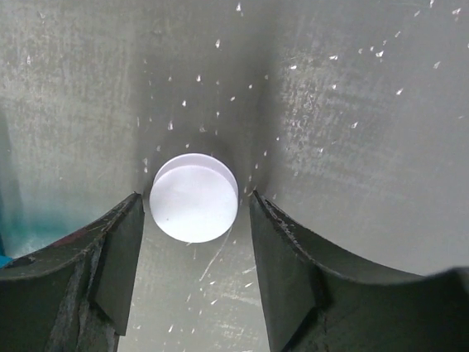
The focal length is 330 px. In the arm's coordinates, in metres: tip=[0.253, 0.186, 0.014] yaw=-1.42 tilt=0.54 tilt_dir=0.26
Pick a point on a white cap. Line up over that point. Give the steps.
White cap: at (194, 190)
Spot straight below the gripper: (196, 200)
Gap right in the picture ≈ 0.000 m
Gap up in the picture ≈ 0.010 m
Picture right, in the arm's axes = (cos(yaw), sin(yaw)) = (cos(-1.42), sin(-1.42)) = (0.150, -0.989)
Picture up, in the arm's axes = (-sin(yaw), cos(yaw)) = (0.989, 0.150)
Move = gap right × picture right + gap up × picture up = 0.000 × (0.150, -0.989) + 0.010 × (0.989, 0.150) = (0.010, 0.002) m
New position = tip + move = (0.253, 0.186) + (0.010, 0.002) = (0.263, 0.188) m
Length of the move = √(0.010² + 0.002²) = 0.010 m
Lined up to begin with (within 0.02 m)? 0.010 < 0.02, so yes
